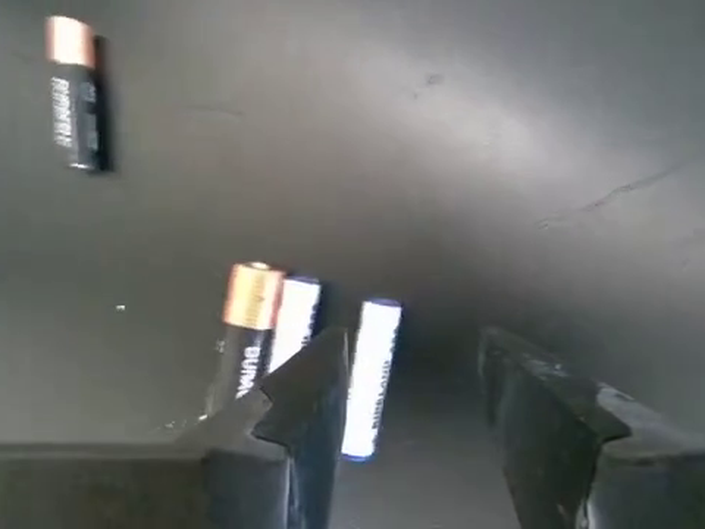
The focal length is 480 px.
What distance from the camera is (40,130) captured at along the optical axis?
0.145 meters

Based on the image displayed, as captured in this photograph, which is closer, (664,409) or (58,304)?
(664,409)

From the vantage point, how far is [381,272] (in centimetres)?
13.0

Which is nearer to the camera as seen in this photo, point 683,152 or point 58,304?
point 683,152

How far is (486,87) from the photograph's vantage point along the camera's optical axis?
0.126 metres

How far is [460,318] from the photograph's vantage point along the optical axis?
0.416 feet

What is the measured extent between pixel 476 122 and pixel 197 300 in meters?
0.092

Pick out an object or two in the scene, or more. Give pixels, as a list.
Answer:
- batteries (288, 353)

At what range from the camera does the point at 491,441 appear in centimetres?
12.6

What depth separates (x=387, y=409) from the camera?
5.11 inches

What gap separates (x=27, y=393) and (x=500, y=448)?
0.458ft

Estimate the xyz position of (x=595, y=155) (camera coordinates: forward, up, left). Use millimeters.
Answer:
(122, 28, -63)

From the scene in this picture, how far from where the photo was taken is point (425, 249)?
0.128 metres

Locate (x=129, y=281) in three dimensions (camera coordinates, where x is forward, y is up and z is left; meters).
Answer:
(0.141, -0.005, 0.065)

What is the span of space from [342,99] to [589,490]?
108 mm

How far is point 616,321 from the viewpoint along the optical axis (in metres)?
0.121

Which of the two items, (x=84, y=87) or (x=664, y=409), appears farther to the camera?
(x=84, y=87)

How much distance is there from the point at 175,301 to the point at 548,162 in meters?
0.110
